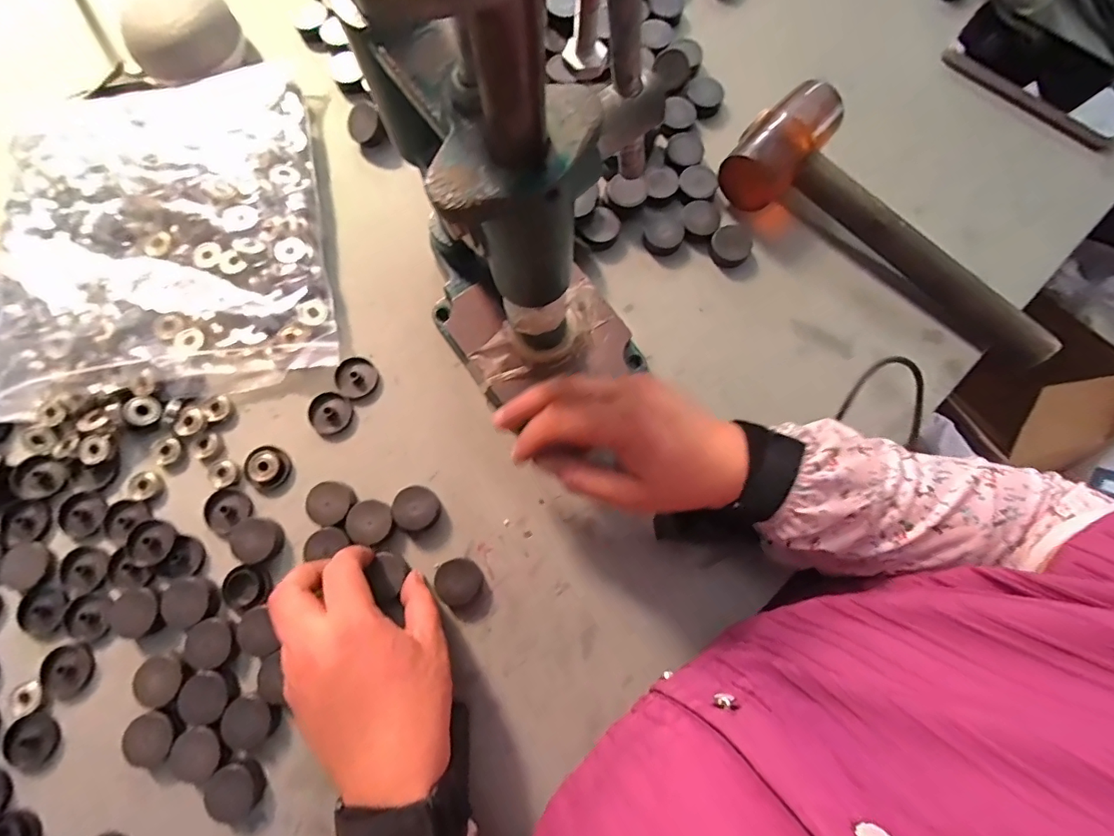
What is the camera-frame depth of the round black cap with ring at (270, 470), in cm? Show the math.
Edges: (243, 468), (291, 468)
Actual span across the view ~ 3.7 cm
Apparent span = 291 - 243 = 48 px
Focal length ~ 490 px
Distance = focal length * actual span / apparent span = 490 * 3.7 / 48 = 37.8 cm
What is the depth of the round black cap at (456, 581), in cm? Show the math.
Edges: (458, 557), (458, 610)
Actual span across the view ~ 3.8 cm
Apparent span = 610 - 557 = 53 px
Distance = focal length * actual span / apparent span = 490 * 3.8 / 53 = 35.1 cm
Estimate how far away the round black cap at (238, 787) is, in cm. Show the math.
Edges: (234, 759), (234, 825)
Actual span across the view ~ 4.4 cm
Apparent span = 825 - 759 = 66 px
Distance = focal length * actual span / apparent span = 490 * 4.4 / 66 = 32.7 cm
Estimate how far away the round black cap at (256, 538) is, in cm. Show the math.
Edges: (227, 541), (284, 541)
Actual span across the view ~ 4.2 cm
Apparent span = 284 - 227 = 57 px
Distance = focal length * actual span / apparent span = 490 * 4.2 / 57 = 36.1 cm
